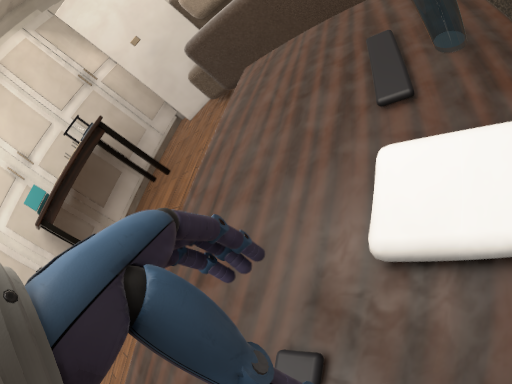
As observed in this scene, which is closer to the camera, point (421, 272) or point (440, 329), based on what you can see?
point (440, 329)

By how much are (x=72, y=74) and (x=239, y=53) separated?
1755 millimetres

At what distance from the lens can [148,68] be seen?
2.27 meters

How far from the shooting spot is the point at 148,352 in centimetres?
36.8

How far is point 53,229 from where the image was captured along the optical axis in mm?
1424

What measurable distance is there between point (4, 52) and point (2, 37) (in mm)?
223

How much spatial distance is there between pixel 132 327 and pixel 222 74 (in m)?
2.10

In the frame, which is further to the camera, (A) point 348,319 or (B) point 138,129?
(B) point 138,129

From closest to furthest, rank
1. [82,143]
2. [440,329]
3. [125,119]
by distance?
[440,329] < [82,143] < [125,119]

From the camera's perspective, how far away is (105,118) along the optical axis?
2242mm

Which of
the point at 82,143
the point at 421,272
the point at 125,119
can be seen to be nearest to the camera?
the point at 421,272

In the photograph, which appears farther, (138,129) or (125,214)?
(138,129)

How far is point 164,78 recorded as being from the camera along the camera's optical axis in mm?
2371

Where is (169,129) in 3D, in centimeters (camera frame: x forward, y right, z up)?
(282.7, -98.8, 71.4)

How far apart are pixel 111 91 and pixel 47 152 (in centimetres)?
95.3

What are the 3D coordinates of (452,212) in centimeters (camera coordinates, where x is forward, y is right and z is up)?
(15.6, 14.5, -1.5)

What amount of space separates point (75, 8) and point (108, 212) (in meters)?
2.06

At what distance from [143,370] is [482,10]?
0.83m

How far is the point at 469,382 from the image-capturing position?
0.10 meters

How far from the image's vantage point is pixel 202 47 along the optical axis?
5.650 ft

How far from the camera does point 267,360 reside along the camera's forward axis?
0.10m

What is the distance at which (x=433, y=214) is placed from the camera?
0.547 feet

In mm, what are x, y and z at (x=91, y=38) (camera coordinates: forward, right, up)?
(1901, -1610, 1503)
